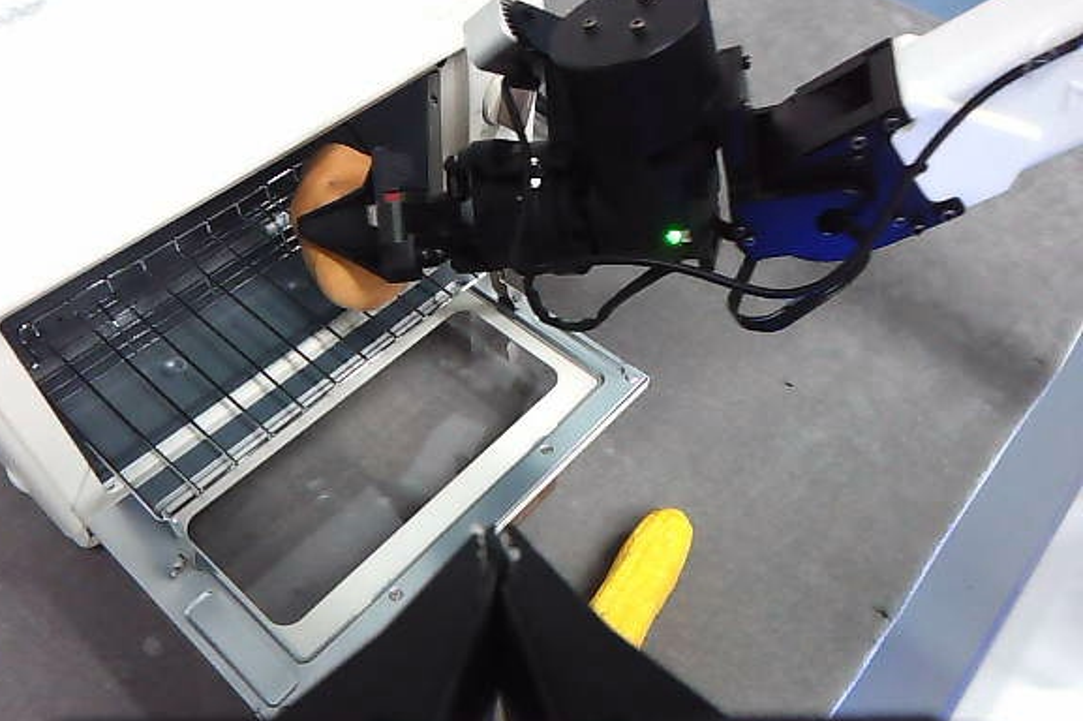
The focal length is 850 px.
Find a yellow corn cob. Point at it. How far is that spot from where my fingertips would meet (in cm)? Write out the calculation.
Where the fingertips would meet: at (503, 587), depth ≈ 12.3 cm
Yellow corn cob: at (642, 577), depth ≈ 45.9 cm
Ahead = object depth - fingertip depth = 45.9 - 12.3 = 33.6 cm
Right of the fingertips ≈ 7.8 cm
Down from the fingertips ≈ 7.5 cm
Straight-line distance = √(ahead² + right² + down²) = √(33.6² + 7.8² + 7.5²) = 35.3 cm
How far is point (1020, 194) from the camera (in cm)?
71.8
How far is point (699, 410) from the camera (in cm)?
57.4
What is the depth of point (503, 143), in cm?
40.8
